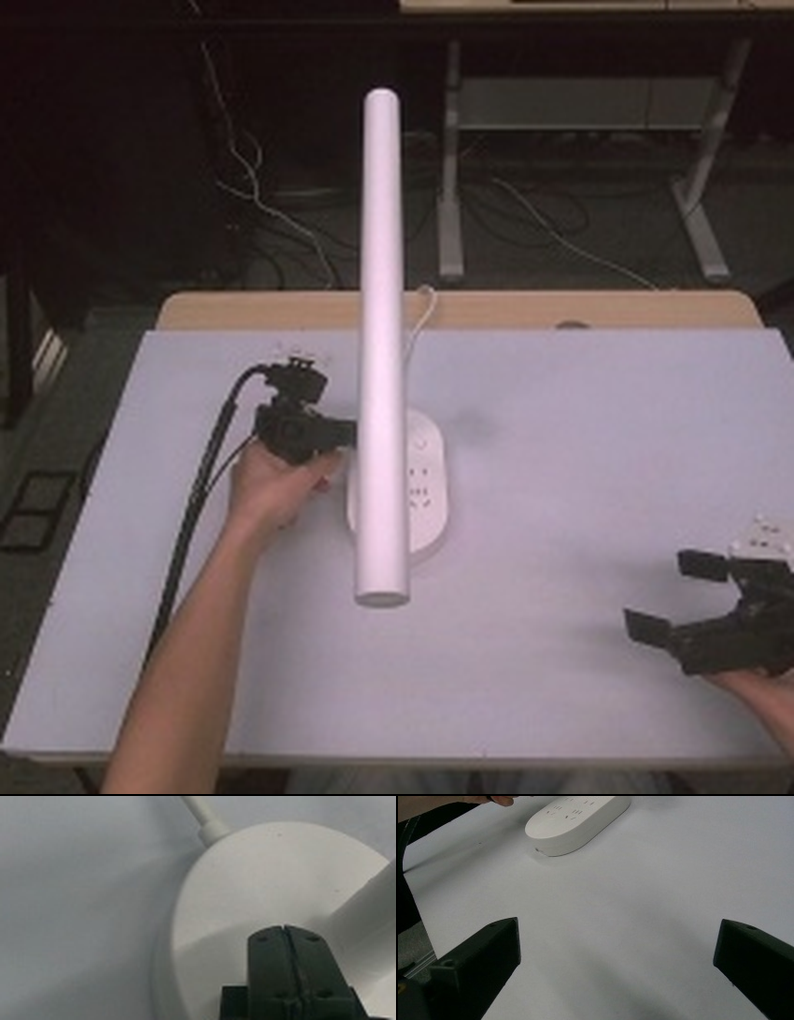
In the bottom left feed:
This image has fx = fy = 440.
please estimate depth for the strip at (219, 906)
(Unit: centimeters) 12.1 cm.
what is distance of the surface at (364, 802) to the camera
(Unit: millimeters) 211 mm.
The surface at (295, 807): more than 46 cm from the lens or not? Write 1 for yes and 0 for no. 0
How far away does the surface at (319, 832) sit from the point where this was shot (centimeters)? 14.7 cm.
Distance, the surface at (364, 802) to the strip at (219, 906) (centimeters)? 12.9 cm.
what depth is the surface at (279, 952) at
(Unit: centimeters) 8.9 cm.
